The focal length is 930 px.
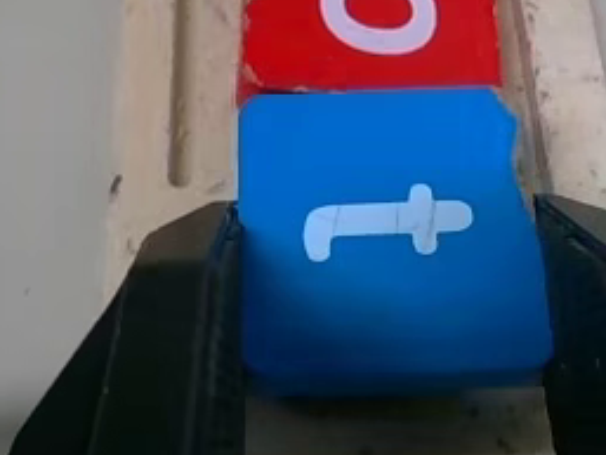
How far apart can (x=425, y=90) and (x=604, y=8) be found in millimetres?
45

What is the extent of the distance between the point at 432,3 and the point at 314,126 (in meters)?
0.024

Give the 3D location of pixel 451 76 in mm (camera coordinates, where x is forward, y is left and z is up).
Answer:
(104, -17, 17)

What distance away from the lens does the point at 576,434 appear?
83 mm

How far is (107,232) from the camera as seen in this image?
4.56 inches

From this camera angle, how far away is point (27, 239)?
0.115 m

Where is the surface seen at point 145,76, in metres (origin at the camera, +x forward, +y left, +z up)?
(0.115, 0.020, 0.019)

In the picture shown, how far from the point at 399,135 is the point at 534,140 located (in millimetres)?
26

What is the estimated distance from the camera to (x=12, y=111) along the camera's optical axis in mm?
121

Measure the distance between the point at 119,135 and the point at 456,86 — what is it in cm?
4.1

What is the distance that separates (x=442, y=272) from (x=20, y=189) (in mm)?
57

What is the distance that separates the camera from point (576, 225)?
0.087 meters

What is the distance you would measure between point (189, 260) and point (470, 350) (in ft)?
0.090

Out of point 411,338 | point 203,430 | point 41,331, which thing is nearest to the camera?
point 203,430

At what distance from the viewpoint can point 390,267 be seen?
91 mm

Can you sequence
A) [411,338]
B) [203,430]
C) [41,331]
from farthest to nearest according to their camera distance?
[41,331] → [411,338] → [203,430]

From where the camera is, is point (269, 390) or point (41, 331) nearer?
point (269, 390)

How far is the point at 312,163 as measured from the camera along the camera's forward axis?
94 mm

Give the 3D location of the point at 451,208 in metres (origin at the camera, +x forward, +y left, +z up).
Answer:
(0.092, -0.015, 0.002)

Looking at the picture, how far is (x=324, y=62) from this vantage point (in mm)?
104

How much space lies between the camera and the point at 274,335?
0.291 ft

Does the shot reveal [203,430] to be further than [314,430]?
No

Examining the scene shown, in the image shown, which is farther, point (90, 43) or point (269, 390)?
point (90, 43)
